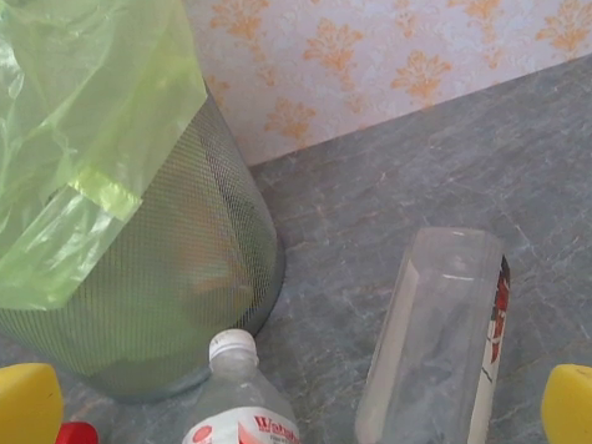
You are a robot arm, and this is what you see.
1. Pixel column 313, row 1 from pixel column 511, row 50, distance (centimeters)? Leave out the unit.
19.8
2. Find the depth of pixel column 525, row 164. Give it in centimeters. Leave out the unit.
39.7
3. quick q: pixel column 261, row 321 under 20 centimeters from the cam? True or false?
False.
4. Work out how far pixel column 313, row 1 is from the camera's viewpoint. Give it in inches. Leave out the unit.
17.3
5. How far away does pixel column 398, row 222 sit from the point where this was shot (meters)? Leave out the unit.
0.409
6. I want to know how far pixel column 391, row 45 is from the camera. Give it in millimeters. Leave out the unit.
464
